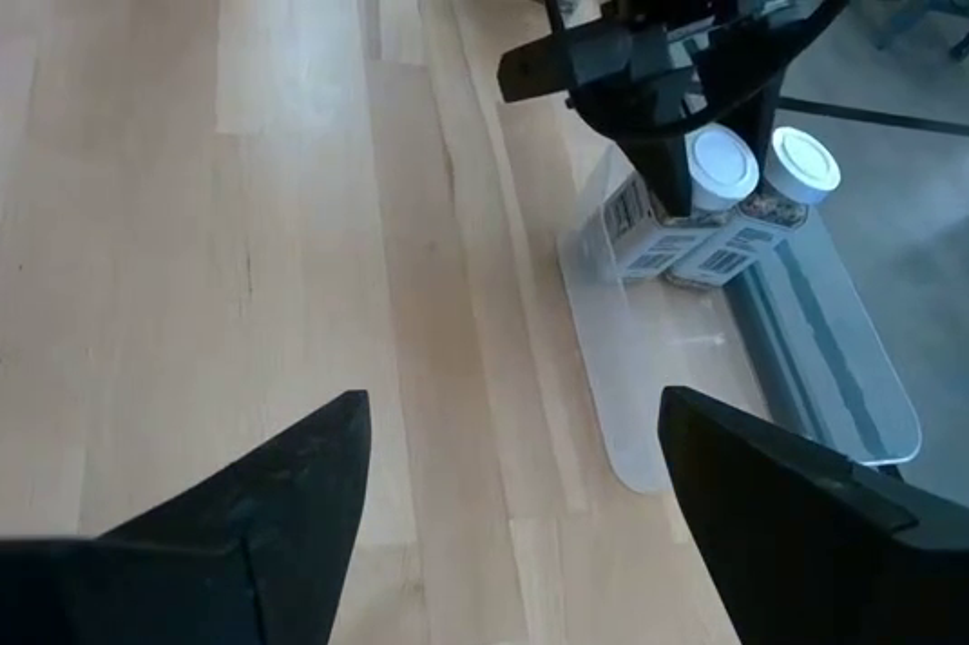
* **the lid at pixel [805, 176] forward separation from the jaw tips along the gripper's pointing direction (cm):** 22
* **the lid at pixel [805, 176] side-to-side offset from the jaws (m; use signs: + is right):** 0.17
